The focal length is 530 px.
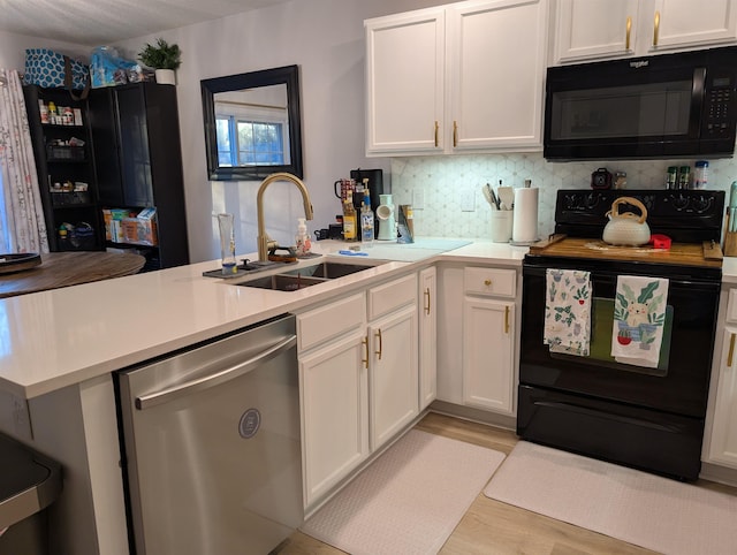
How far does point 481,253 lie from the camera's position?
8.63 ft

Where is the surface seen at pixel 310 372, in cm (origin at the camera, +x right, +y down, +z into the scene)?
(-20, 33, 183)

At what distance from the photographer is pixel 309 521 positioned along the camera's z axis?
2039mm

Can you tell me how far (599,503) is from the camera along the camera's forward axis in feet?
6.92

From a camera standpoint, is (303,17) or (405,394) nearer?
(405,394)

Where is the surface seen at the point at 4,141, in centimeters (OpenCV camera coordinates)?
(-290, -109, 419)

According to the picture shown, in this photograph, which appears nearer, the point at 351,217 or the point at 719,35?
the point at 719,35

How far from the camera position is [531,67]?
2.54 meters

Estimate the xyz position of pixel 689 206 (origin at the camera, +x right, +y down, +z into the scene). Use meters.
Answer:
(1.49, -0.33, 2.44)

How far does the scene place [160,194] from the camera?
14.1 feet

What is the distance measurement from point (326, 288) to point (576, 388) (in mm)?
1299

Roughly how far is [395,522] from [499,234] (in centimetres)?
163

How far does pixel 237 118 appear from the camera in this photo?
3.96 meters

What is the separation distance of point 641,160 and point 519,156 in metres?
0.61

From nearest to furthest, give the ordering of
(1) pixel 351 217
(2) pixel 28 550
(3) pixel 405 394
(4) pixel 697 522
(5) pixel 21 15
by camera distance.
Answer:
(2) pixel 28 550
(4) pixel 697 522
(3) pixel 405 394
(1) pixel 351 217
(5) pixel 21 15

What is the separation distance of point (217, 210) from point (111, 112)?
1.26 meters

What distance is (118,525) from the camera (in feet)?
4.13

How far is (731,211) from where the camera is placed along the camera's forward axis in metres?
2.40

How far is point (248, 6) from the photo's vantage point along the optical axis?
3.67m

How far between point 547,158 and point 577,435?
132cm

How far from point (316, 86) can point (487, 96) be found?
139 centimetres

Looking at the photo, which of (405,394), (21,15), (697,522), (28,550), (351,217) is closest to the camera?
(28,550)

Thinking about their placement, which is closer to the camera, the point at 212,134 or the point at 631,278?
the point at 631,278
